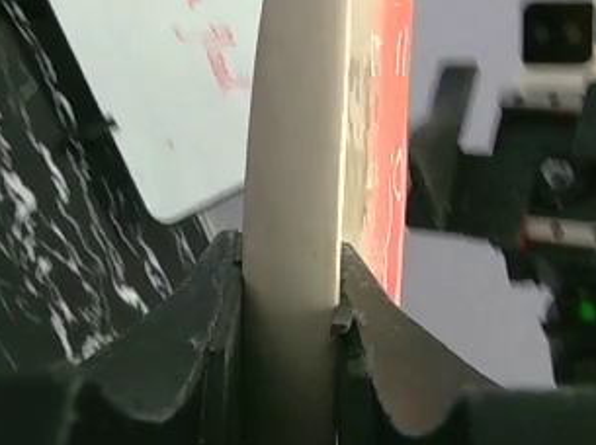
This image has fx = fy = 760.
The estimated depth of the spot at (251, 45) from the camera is 80 cm.
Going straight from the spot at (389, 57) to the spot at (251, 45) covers 58 cm.
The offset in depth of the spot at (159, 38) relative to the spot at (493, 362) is -14 cm.
